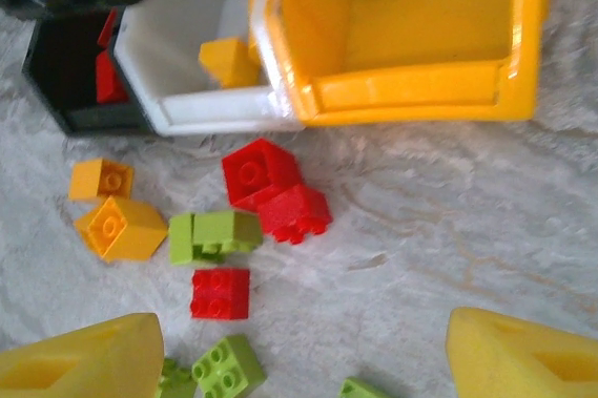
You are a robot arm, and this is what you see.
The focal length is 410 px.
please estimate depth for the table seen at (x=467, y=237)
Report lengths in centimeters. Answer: roughly 20.9 cm
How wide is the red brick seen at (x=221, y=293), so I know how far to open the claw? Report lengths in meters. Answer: roughly 0.036 m
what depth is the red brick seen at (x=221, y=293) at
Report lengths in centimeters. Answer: roughly 25.4 cm
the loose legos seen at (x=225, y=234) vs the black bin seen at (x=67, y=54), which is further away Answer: the black bin
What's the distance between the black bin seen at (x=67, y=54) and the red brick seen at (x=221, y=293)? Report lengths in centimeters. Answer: roughly 25.4 cm
